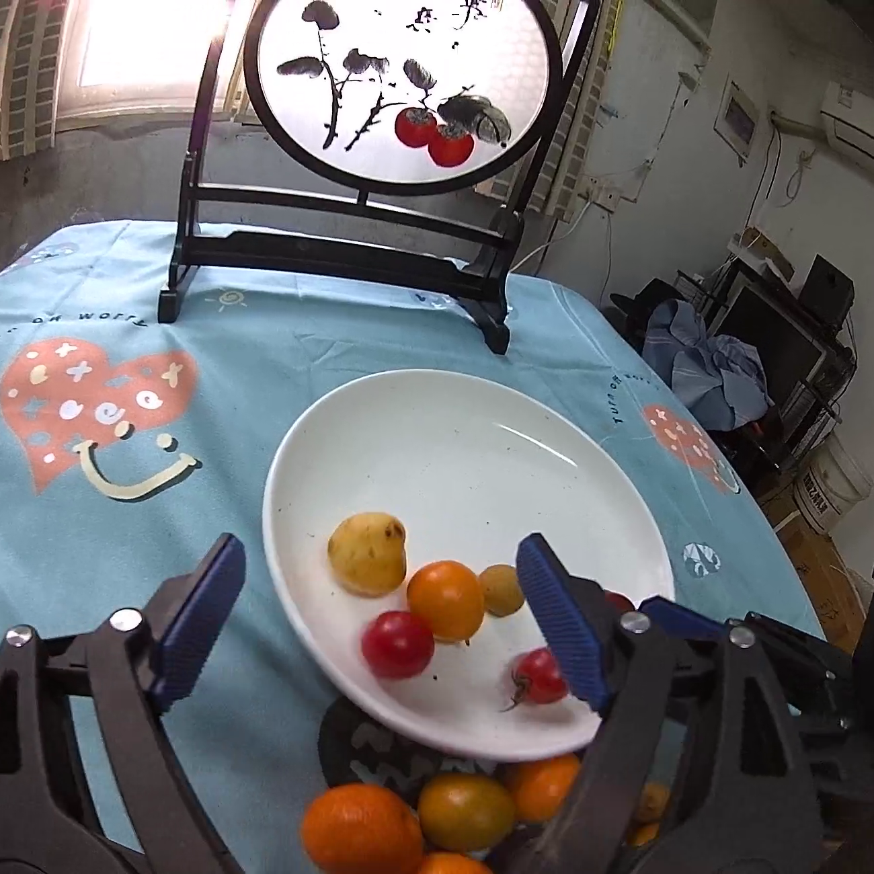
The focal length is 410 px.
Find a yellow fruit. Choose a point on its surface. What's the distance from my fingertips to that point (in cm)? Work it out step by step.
Where the fingertips would meet: at (378, 534), depth ≈ 13.1 cm
Yellow fruit: at (368, 555), depth ≈ 17.8 cm
Forward = object depth - fingertip depth = 17.8 - 13.1 = 4.7 cm
Right of the fingertips ≈ -0.5 cm
Down from the fingertips ≈ 2.2 cm
Total distance = √(forward² + right² + down²) = √(4.7² + (-0.5)² + 2.2²) = 5.2 cm
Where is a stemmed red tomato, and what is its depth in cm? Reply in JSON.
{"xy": [539, 676], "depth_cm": 15.3}
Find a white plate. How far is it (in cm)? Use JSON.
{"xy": [467, 431], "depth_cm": 30.0}
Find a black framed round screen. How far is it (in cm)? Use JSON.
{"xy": [413, 95], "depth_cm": 29.7}
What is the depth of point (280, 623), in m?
0.170
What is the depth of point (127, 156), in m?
0.700
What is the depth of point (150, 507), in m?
0.194
